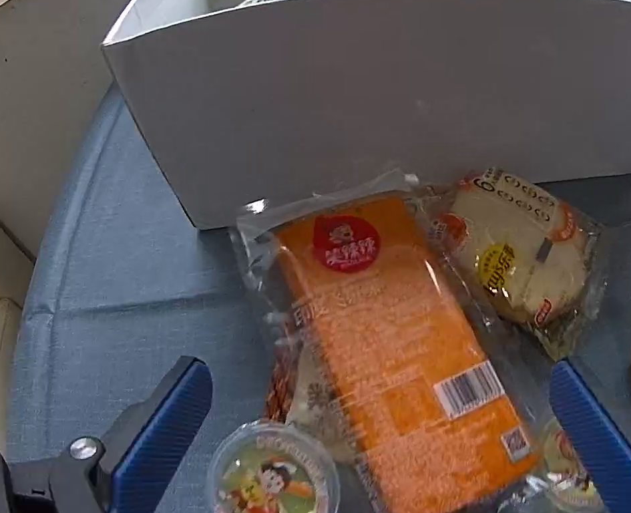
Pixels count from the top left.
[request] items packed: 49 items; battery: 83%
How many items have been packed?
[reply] 49 items have been packed.
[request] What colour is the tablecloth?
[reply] The tablecloth is greyish blue.
[request] I'd like the distance from the camera to the bread pack seen at (525, 259). (in cm) No need to be exact. Answer in a sentence.
[reply] Looking through the camera, the bread pack seen at (525, 259) is about 16 centimetres away.
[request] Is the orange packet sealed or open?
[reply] The orange packet looks sealed.
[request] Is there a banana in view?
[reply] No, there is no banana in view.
